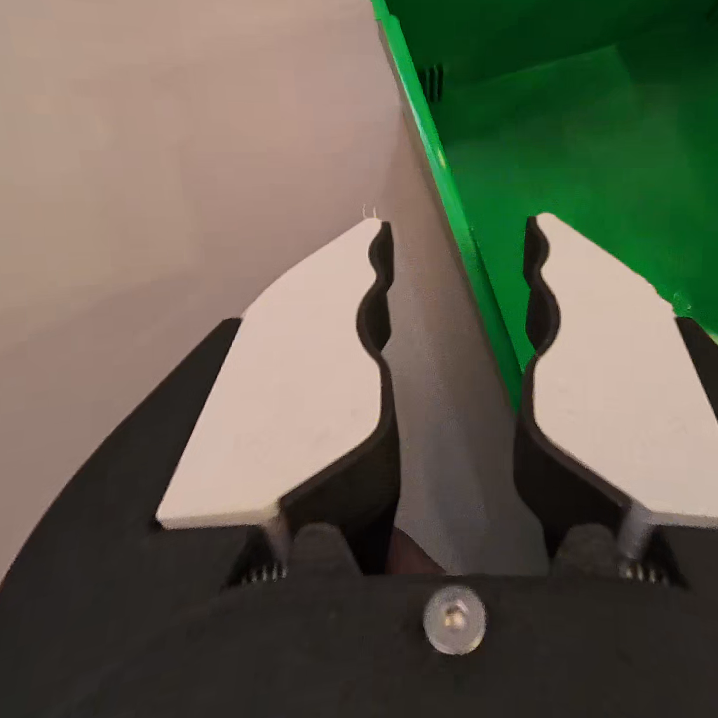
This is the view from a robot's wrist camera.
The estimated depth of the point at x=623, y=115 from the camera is 0.212 metres.
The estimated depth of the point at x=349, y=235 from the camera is 0.115 metres.
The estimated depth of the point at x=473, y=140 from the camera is 0.221 metres.
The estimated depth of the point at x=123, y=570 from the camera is 0.068 metres.
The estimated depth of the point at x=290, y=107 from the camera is 0.233 metres.
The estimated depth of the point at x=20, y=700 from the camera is 0.061 metres.
